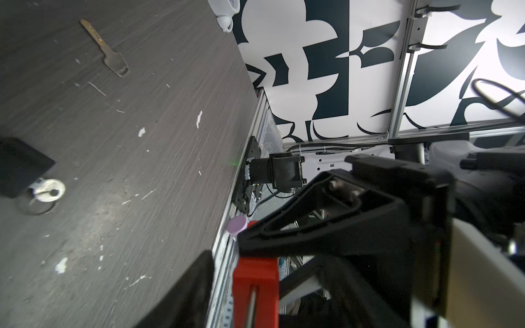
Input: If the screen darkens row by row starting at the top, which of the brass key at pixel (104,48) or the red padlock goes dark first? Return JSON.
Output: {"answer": "the brass key"}
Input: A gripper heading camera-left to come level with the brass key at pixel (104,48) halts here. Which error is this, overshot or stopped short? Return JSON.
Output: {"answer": "stopped short"}
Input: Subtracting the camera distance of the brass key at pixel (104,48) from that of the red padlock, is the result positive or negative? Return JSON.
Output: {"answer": "negative"}
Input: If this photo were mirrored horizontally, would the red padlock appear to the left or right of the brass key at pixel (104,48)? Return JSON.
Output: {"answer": "left"}
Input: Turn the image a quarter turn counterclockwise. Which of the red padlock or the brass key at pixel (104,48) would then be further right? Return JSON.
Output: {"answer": "the red padlock"}
